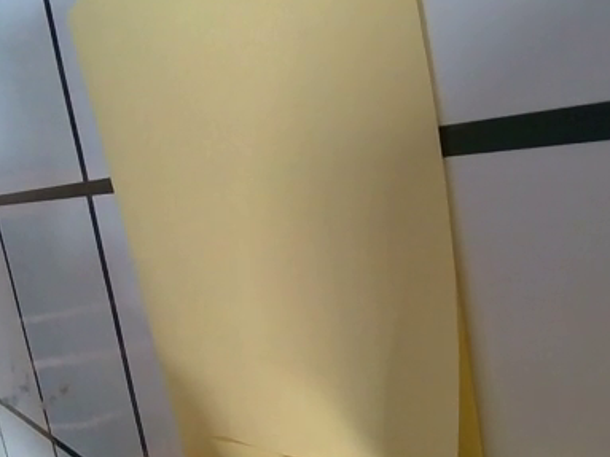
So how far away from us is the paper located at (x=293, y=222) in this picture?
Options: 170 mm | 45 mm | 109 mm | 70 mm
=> 109 mm
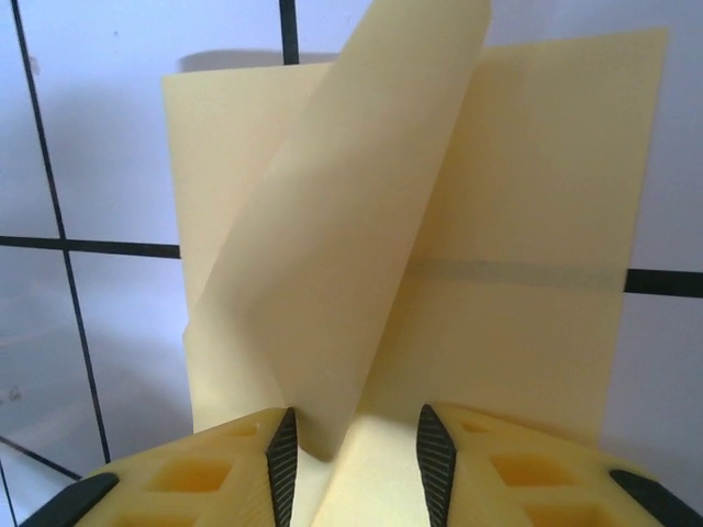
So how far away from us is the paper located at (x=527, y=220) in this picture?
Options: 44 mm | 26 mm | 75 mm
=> 75 mm
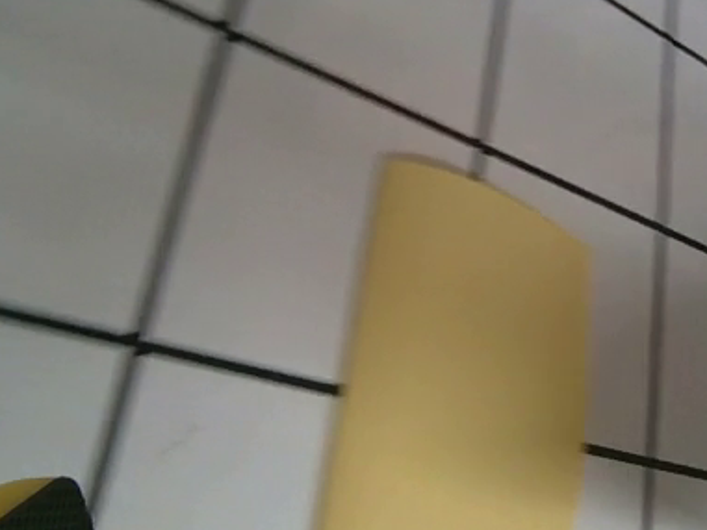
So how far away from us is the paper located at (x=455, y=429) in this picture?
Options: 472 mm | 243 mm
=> 243 mm
